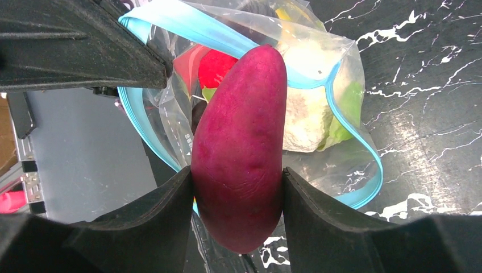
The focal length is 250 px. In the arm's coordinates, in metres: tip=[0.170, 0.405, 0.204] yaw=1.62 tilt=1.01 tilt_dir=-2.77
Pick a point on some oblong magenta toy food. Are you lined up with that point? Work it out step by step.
Oblong magenta toy food: pixel (238, 139)
Going straight down, the gripper lands at: (238, 170)
Error right in the image ≈ 0.017 m
Error up in the image ≈ 0.016 m
Image right, in the arm's axes = (cos(yaw), sin(yaw)) = (cos(1.62), sin(1.62)) = (-0.049, 0.999)
Image up, in the arm's axes = (-sin(yaw), cos(yaw)) = (-0.999, -0.049)
Move = error right · image right + error up · image up = 0.017 · (-0.049, 0.999) + 0.016 · (-0.999, -0.049) = (-0.017, 0.016) m
Target = tip + move = (0.170, 0.405) + (-0.017, 0.016) = (0.153, 0.421) m
Distance to move = √((-0.017)² + 0.016²) = 0.023 m
Lined up (within 0.02 m)? 0.023 ≥ 0.02, so no
